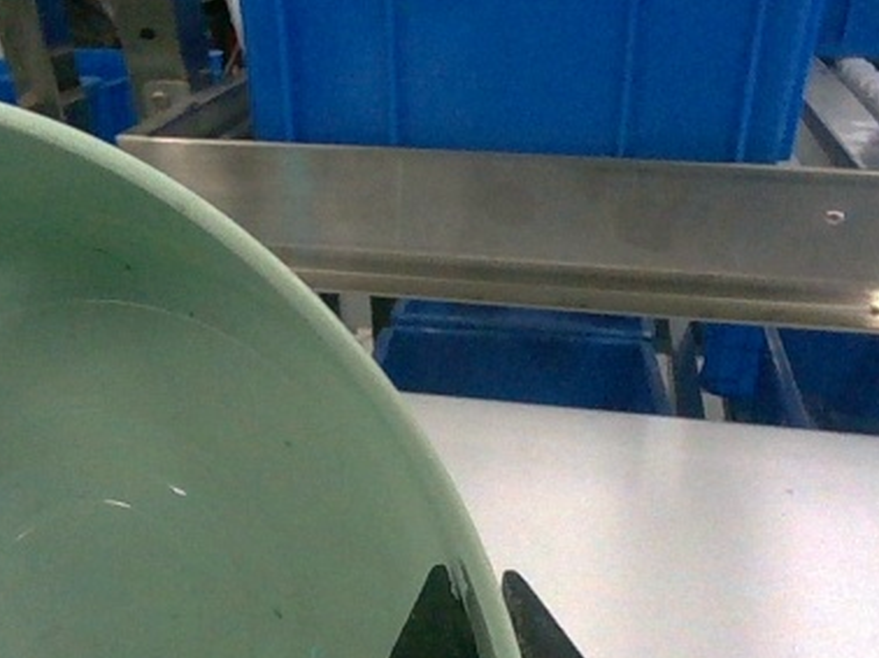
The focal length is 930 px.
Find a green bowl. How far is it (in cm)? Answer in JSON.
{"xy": [38, 528], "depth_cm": 12.4}
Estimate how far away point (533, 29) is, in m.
0.526
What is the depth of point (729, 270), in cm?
55.7
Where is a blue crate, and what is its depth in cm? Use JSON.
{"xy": [554, 8], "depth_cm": 51.6}
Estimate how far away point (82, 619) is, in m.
0.123
